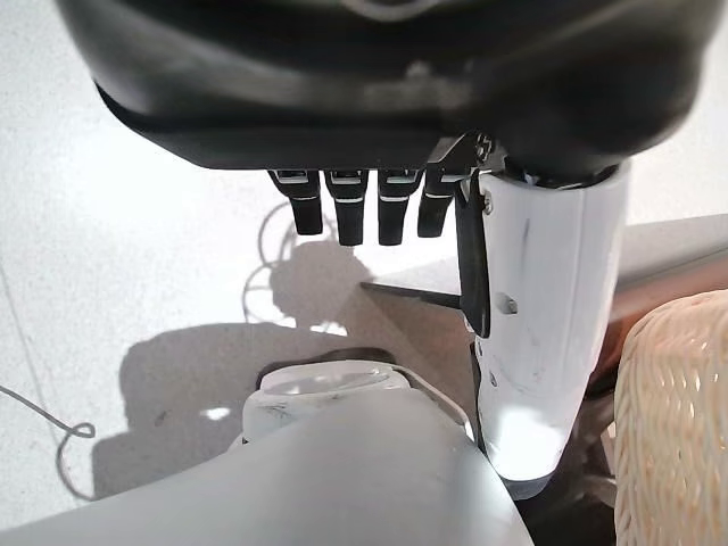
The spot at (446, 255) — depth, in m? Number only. 0.541
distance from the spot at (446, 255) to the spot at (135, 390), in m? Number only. 0.437
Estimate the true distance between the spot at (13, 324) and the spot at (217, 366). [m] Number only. 0.233
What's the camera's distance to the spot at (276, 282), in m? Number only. 0.492
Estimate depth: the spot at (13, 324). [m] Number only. 0.423
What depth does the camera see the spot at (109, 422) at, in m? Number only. 0.432
